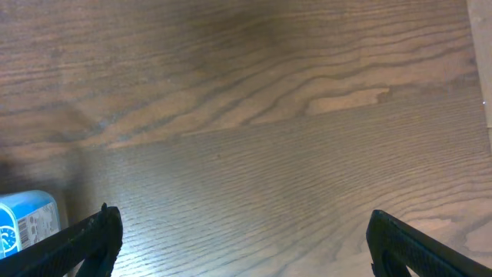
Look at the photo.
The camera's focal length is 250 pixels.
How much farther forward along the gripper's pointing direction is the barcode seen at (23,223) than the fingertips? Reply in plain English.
About 76 millimetres, forward only.
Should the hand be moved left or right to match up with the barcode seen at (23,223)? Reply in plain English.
I'm going with left.
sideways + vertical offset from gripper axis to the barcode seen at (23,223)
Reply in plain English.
It's 175 millimetres left and 72 millimetres down.
